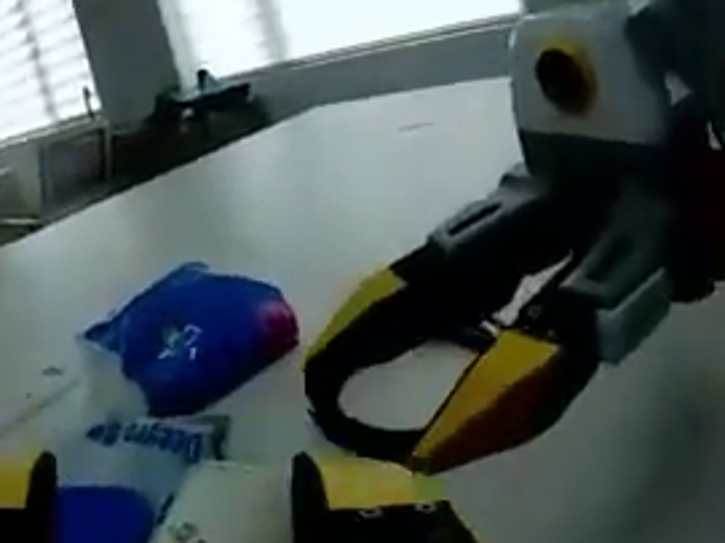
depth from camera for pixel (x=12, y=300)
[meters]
0.617

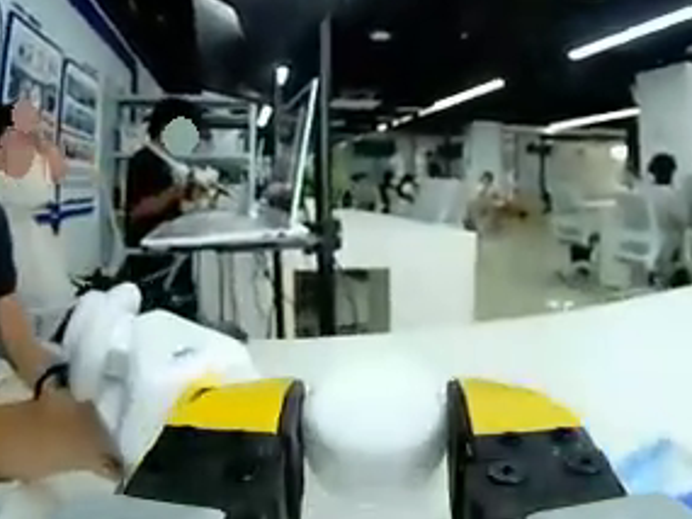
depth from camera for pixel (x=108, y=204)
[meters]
4.231

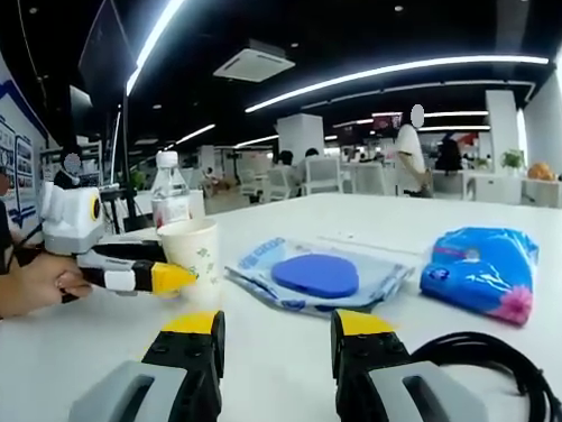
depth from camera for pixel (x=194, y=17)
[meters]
1.945

